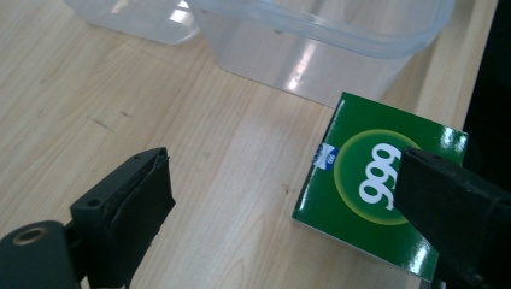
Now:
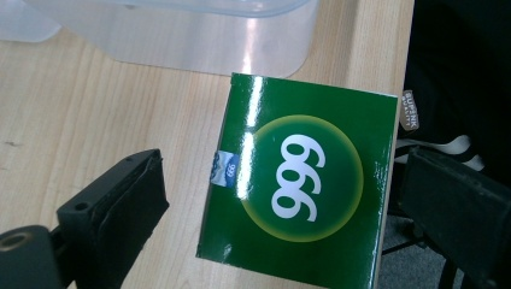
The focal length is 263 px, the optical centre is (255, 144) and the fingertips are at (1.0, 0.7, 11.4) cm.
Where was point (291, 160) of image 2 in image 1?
[379, 161]
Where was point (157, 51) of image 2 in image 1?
[259, 67]
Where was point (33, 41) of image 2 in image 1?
[165, 42]
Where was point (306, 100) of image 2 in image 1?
[396, 121]
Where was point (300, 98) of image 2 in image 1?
[392, 119]
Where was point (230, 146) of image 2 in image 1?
[333, 141]
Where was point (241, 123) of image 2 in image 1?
[344, 127]
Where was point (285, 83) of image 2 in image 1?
[382, 107]
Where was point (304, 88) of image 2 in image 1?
[396, 113]
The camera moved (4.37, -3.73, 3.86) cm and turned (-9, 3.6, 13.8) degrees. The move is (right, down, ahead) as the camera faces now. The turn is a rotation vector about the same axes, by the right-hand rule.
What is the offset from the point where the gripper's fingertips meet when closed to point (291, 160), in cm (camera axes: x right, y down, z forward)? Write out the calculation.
In image 1: (379, 161)
Lens distortion: small
With the camera's turn undone = (379, 161) rotated by (9, -3.6, -13.8) degrees = (356, 92)
Disparity in y = 92 - 160 = -68 px
Pixels from centre = 92 - 144 = -52 px
Depth = (focal length · move down - pixels from centre · move ahead) / disparity = (263 · (-3.73) - (-52) · 3.86) / (-68) = (-980.99 - (-200.72)) / (-68) = -780.27 / (-68) = 11.5 cm
Right of the camera = (x - centre x) · depth / focal length = (291 - 255) · 11.5 / 263 = 1.6 cm
Down from the camera = (y - centre y) · depth / focal length = (160 - 144) · 11.5 / 263 = 0.7 cm
From the fingertips = (right, down, depth) - fingertips = (1.6, 0.7, 11.5) - (1.0, 0.7, 11.4) = (0.6, 0.0, 0.1) cm
Between the fingers? yes
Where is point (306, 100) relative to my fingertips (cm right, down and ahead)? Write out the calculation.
In image 1: (396, 121)
Lens distortion: small
With the camera's turn undone = (396, 121) rotated by (9, -3.6, -13.8) degrees = (366, 49)
Disparity in x = 366 - 306 = 60 px
Pixels from centre = 366 - 255 = 111 px
Depth = (focal length · move right - pixels from centre · move ahead) / disparity = (263 · 4.37 - 111 · 3.86) / 60 = (1149.31 - 428.46) / 60 = 720.85 / 60 = 12.0 cm
Right of the camera = (x - centre x) · depth / focal length = (306 - 255) · 12.0 / 263 = 2.3 cm
Down from the camera = (y - centre y) · depth / focal length = (100 - 144) · 12.0 / 263 = -2.0 cm
From the fingertips = (right, down, depth) - fingertips = (2.3, -2.0, 12.0) - (1.0, 0.7, 11.4) = (1.3, -2.7, 0.6) cm
Between the fingers? no
